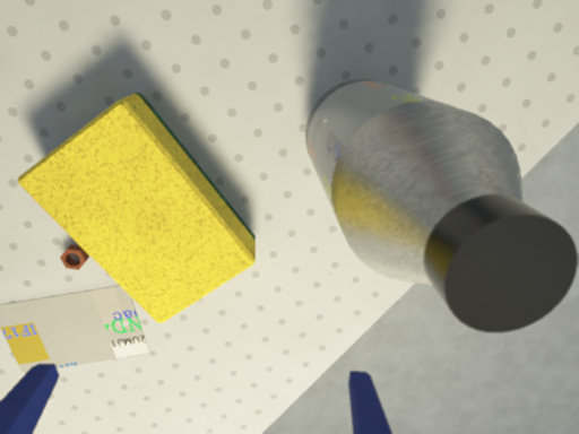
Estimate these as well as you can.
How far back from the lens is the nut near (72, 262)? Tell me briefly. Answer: Close to 10.2 inches.
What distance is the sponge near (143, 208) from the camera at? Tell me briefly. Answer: 8.5 inches from the camera.
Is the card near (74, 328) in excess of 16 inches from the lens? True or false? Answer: false
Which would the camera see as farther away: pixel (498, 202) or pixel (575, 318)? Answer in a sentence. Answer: Pixel (575, 318) is further.
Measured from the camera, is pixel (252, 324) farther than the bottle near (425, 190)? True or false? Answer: true
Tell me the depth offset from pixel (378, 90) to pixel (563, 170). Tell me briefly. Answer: Just about 38.5 inches.
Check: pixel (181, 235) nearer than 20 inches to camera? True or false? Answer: true
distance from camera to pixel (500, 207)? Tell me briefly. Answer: Depth: 3.7 inches.
